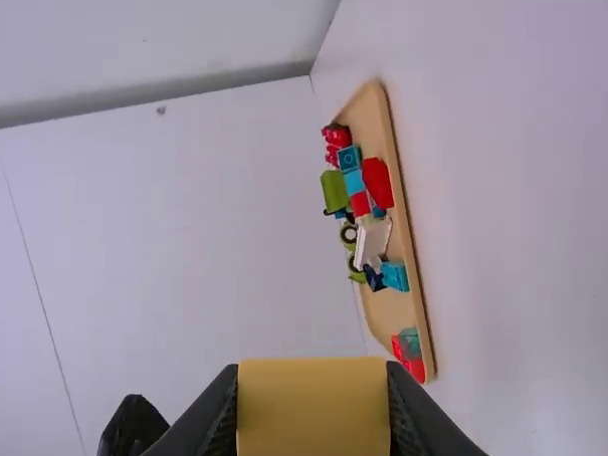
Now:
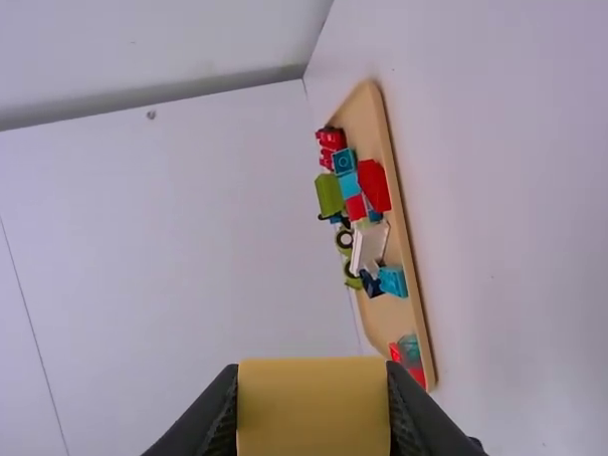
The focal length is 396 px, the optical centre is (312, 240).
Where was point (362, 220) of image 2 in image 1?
[366, 216]
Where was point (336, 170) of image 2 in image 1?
[341, 166]
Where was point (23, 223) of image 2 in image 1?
[37, 215]
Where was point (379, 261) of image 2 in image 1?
[382, 256]
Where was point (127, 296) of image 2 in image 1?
[136, 288]
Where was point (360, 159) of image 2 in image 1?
[364, 156]
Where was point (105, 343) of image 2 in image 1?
[115, 332]
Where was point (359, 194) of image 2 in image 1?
[363, 191]
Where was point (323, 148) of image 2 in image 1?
[328, 144]
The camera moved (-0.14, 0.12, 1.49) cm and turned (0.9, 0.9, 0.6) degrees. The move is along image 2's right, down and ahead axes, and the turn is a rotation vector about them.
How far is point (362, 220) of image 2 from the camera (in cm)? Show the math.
Same point in image 1: (366, 216)
Lens distortion: small
With the camera's turn undone = (366, 216) rotated by (-0.9, -0.9, -0.6) degrees = (359, 222)
Disparity in x = 359 − 362 = -3 px, too small to triangulate
Depth ≈ 51.6 cm
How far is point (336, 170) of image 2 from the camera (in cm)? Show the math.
Same point in image 1: (341, 166)
Lens distortion: small
With the camera's turn undone = (341, 166) rotated by (-0.9, -0.9, -0.6) degrees = (334, 172)
Disparity in x = 334 − 336 = -2 px, too small to triangulate
Depth ≈ 56.2 cm
